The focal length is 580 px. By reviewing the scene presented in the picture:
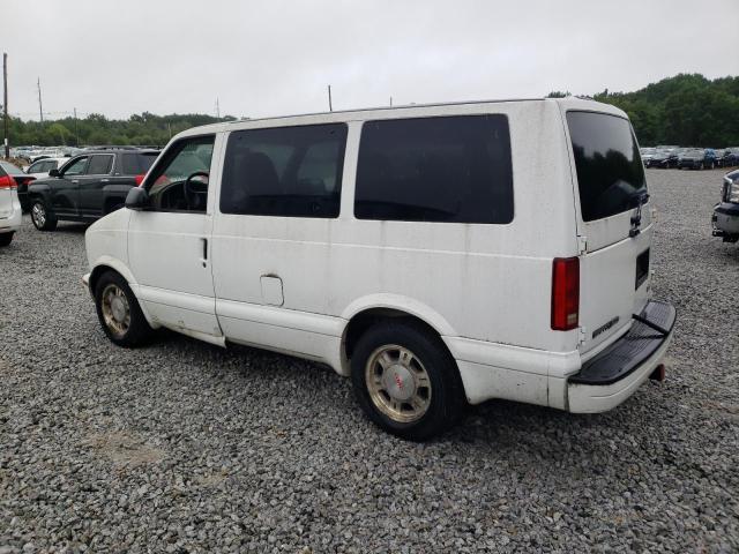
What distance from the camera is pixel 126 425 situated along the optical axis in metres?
3.90

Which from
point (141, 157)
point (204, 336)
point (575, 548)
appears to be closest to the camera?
point (575, 548)

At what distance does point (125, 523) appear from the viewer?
2889mm

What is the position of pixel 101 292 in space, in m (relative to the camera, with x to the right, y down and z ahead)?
(-2.48, 0.14, 5.33)

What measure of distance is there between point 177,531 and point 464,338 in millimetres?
1761

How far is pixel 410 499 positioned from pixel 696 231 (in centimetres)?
1118

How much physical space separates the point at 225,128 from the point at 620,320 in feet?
9.89

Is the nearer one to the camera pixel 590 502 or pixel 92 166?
pixel 590 502

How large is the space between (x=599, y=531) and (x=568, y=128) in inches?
78.4

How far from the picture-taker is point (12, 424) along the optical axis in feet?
12.9

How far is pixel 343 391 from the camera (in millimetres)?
4363

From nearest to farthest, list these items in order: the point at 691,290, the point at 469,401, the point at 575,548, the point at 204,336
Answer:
the point at 575,548, the point at 469,401, the point at 204,336, the point at 691,290

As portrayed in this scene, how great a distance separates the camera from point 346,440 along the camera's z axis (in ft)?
12.0

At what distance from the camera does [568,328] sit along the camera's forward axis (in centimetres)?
290

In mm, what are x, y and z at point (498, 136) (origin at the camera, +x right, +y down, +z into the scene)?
(679, -740, 3041)

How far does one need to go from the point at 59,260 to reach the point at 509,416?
891cm

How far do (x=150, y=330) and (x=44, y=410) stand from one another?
4.09 ft

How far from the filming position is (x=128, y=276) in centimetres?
496

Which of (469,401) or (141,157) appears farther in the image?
(141,157)

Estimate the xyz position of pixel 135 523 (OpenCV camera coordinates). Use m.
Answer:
(-1.17, 1.24, 2.89)

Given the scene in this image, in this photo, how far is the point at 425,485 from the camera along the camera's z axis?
10.4ft

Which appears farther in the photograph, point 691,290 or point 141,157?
point 141,157

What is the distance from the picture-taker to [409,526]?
2.84 meters
